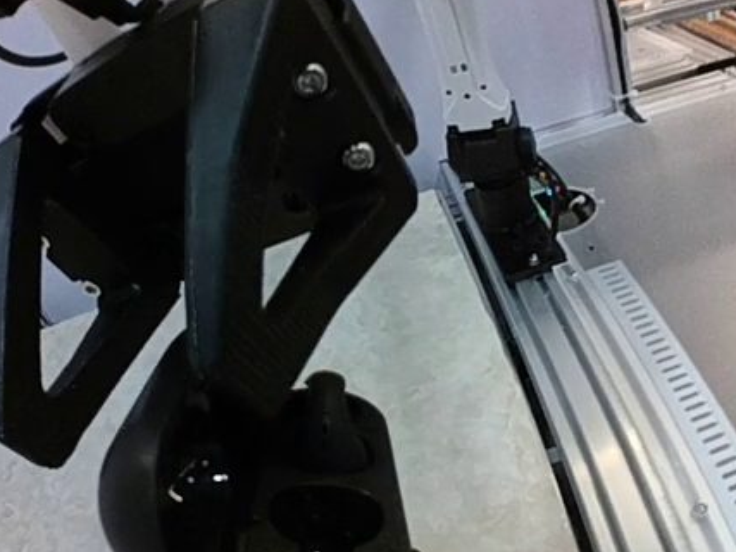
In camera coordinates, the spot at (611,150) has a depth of 723 millimetres.
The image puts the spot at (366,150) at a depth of 120 millimetres.
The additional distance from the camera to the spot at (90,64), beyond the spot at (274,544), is 53 millimetres.
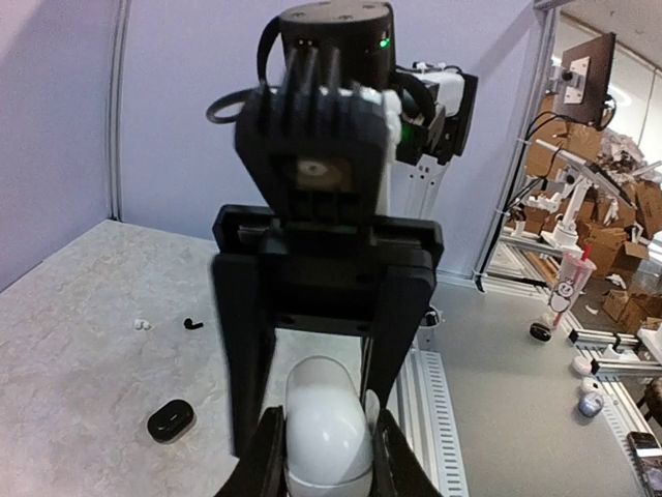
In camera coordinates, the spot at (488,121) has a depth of 724 millimetres.
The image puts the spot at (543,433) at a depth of 433 millimetres.
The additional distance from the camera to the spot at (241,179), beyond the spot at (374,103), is 764 millimetres.
